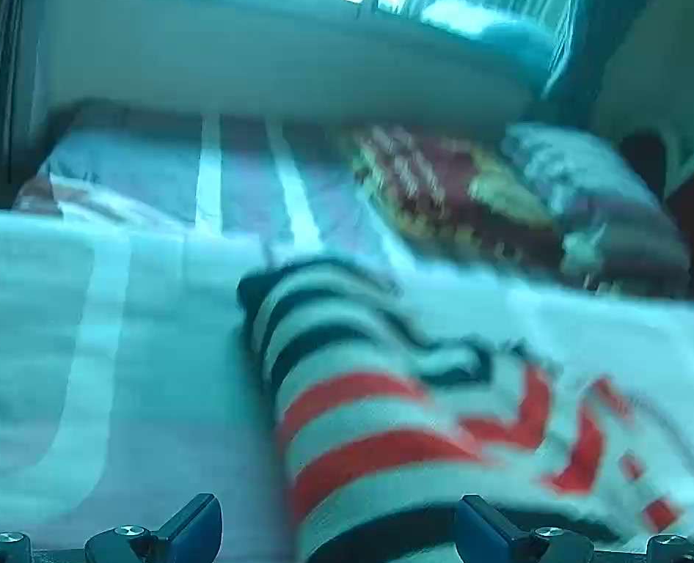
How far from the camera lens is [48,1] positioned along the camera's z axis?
1.354m

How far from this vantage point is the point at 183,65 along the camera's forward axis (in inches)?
63.55

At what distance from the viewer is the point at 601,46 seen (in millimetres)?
1826

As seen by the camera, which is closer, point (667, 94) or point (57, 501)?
point (57, 501)

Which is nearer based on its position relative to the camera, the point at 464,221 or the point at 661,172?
the point at 464,221

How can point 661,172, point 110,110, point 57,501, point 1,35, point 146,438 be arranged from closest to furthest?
point 57,501 < point 146,438 < point 1,35 < point 110,110 < point 661,172

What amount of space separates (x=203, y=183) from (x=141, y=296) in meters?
0.945

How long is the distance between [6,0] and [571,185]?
1.729m

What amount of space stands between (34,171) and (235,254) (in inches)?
54.47

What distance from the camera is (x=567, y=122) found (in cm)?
199.9

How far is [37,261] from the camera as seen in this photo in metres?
0.347

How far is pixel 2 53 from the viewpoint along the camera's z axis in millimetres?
1283

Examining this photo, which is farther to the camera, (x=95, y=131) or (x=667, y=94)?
(x=667, y=94)

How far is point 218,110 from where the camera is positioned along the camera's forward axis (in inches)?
67.93

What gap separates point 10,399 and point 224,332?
149 millimetres

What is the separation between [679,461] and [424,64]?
1727mm

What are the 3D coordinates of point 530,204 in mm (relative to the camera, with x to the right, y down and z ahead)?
(506, -225, 1472)

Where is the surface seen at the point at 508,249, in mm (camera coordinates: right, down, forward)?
(420, -92, 1403)

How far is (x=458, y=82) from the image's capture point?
6.223 ft

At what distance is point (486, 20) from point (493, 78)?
41.9cm

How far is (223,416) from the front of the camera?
29.1 cm

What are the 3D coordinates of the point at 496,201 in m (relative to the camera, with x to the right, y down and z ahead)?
(0.384, -0.214, 1.394)

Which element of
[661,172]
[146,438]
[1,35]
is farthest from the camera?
[661,172]
